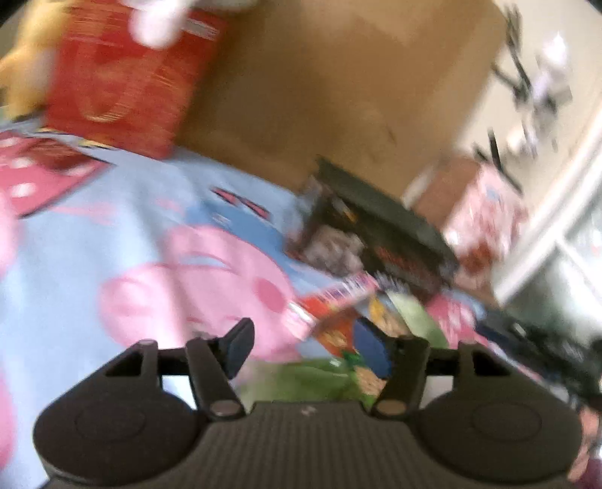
Q1. Compare the depth of the dark basket at (380, 233) and the cartoon-print bedspread at (113, 233). Which is farther?
A1. The more distant is the dark basket.

Q2. Give me the range from the camera to the red box at (124, 83). Answer in centimeters.
A2. 22.0 centimeters or so.

Q3. Looking at this photo, would you say the brown headboard at (339, 83) is nearer to the camera than the pink printed box at (485, 222)? Answer yes or no.
A3. Yes.

Q4. For this image, determine the depth of the spot at (151, 307). Answer in centimeters.
A4. Roughly 15.6 centimeters from the viewpoint.

Q5. Distance of the spot at (378, 55) from the lens (centimeters)?
A5. Its depth is about 32.8 centimeters.

Q6. camera to the spot at (176, 60) distance pls
Answer in centimeters.
A6. Approximately 22.5 centimeters.

Q7. What's the distance to the spot at (453, 238) from the camera position (centimeters)?
A7. It's 47.9 centimeters away.

Q8. Find the depth of the spot at (101, 279). Answer in centimeters.
A8. The spot at (101, 279) sits about 14.8 centimeters away.

